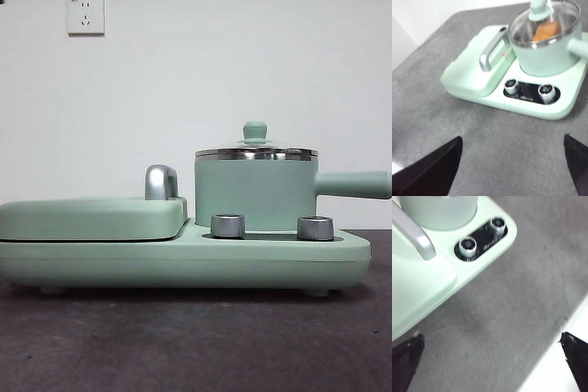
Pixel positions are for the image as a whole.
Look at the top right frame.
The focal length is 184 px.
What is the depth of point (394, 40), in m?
1.47
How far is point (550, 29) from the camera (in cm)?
37.7
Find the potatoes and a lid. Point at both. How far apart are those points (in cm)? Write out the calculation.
Potatoes: pixel (547, 30), depth ~ 37.5 cm
Lid: pixel (548, 20), depth ~ 38.9 cm
Gap across the image ~ 2.7 cm
Depth gap = 38.9 - 37.5 = 1.4 cm
Straight-line distance = sqrt(gap across the image**2 + depth gap**2) = sqrt(2.7**2 + 1.4**2) = 3.0 cm
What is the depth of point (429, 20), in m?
1.27
